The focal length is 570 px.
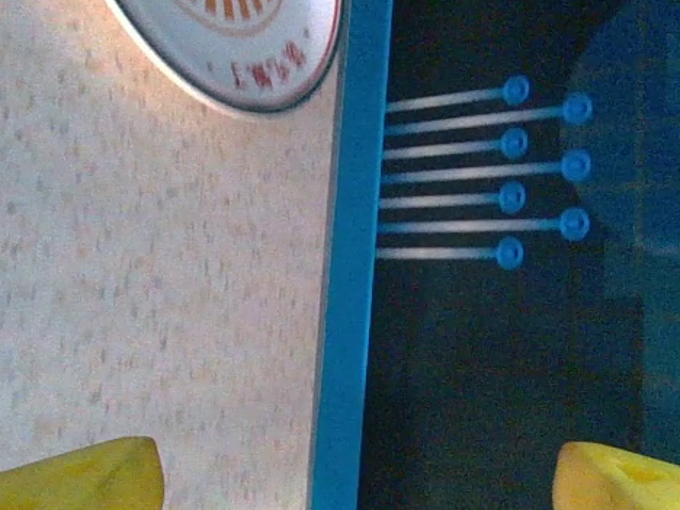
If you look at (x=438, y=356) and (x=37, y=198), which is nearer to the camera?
(x=37, y=198)

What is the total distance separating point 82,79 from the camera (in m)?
0.205

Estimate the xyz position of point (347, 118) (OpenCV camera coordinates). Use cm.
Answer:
(0.6, -9.8, 40.9)

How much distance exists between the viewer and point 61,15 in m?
0.199

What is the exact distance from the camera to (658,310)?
31.1cm

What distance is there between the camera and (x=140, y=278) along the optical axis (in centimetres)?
22.6

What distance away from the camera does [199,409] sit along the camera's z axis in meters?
0.253

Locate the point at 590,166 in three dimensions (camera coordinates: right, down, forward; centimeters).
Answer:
(15.3, -5.4, 34.3)

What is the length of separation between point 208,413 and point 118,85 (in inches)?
5.72

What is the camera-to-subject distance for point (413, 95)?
0.415 meters

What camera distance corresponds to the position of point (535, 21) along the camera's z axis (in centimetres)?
37.5

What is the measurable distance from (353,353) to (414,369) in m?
0.043

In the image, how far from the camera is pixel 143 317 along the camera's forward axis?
0.747 ft

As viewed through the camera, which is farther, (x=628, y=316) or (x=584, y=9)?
(x=584, y=9)

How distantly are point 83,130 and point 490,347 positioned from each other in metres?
0.263

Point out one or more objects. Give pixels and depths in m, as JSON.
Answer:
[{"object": "countertop", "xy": [58, 281], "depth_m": 0.197}, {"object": "orange-sunburst plate", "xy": [233, 5], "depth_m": 0.264}]

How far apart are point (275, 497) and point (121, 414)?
0.383ft
